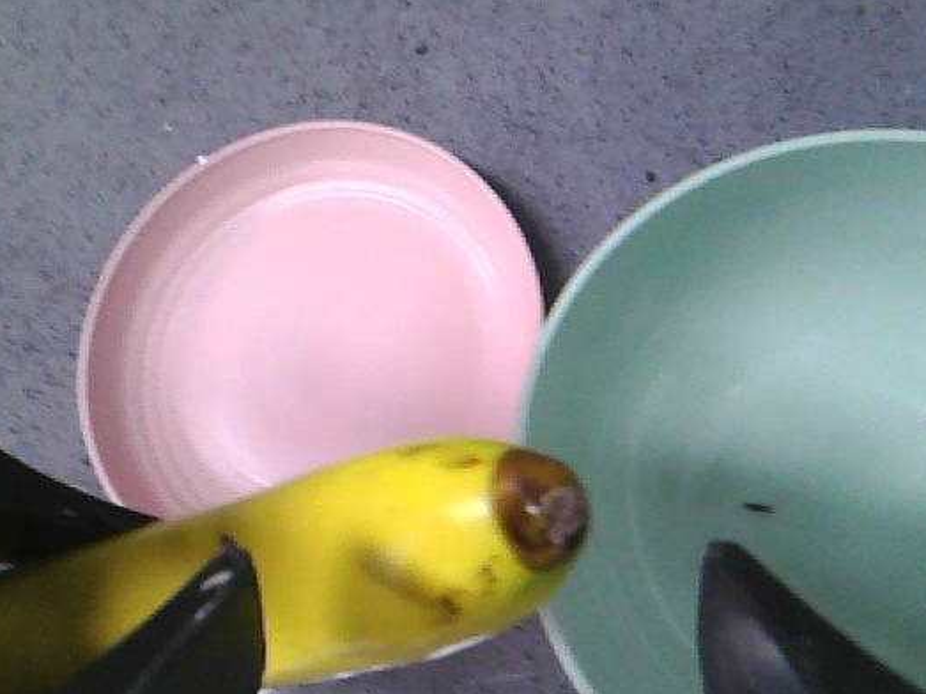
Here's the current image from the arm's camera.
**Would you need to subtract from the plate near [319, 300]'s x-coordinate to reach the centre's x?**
No

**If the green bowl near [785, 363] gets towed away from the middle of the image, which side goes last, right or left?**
Left

